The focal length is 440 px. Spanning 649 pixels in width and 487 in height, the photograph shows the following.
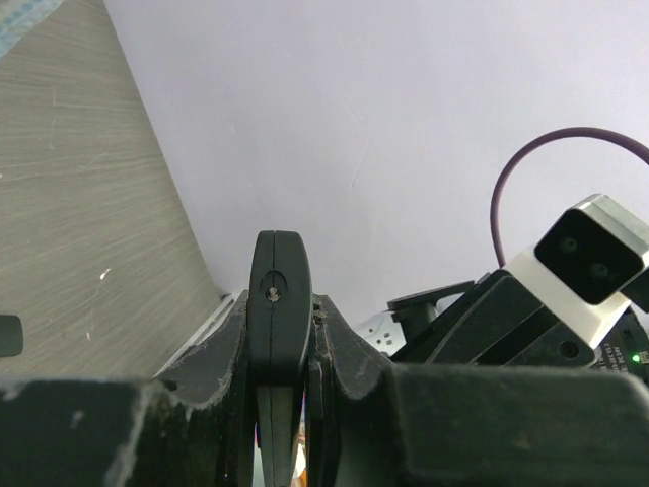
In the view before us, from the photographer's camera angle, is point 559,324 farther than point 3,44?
No

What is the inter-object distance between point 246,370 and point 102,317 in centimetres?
50.2

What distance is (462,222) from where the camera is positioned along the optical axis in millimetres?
814

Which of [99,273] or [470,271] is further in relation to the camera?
[470,271]

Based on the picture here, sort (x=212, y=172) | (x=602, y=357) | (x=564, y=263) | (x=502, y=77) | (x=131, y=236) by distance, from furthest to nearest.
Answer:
(x=212, y=172) → (x=502, y=77) → (x=131, y=236) → (x=602, y=357) → (x=564, y=263)

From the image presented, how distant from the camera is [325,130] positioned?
0.793 m

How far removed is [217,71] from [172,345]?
0.486 meters

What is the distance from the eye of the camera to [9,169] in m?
0.442

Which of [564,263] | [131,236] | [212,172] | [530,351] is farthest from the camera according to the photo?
[212,172]

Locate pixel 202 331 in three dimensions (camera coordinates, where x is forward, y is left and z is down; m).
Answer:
(0.737, 0.210, 0.150)

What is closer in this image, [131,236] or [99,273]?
[99,273]

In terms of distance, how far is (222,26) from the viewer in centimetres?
76.3

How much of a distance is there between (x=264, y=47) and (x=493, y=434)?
827mm

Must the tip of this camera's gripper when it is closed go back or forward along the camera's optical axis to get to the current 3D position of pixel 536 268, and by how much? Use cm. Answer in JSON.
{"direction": "forward", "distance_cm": 9.3}

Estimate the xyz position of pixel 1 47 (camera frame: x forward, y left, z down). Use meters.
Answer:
(0.374, 0.293, -0.178)

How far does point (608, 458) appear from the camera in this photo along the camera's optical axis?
0.106 feet

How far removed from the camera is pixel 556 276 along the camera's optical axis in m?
0.239

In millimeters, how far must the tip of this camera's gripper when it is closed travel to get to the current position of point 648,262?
171

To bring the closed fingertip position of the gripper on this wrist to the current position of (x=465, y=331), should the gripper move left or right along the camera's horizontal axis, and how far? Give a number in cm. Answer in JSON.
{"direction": "right", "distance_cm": 8.2}

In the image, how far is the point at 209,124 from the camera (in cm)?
80.3

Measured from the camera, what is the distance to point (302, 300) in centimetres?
9.5

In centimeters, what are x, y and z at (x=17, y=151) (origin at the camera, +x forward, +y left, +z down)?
(45.9, 34.0, -10.2)

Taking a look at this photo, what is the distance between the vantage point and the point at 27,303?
0.417 meters

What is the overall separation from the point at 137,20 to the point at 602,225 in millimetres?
829

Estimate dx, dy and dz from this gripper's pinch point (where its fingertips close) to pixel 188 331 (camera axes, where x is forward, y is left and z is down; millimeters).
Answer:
(546, 208, 123)

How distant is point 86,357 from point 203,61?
1.816ft

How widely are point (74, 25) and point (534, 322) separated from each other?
2.405ft
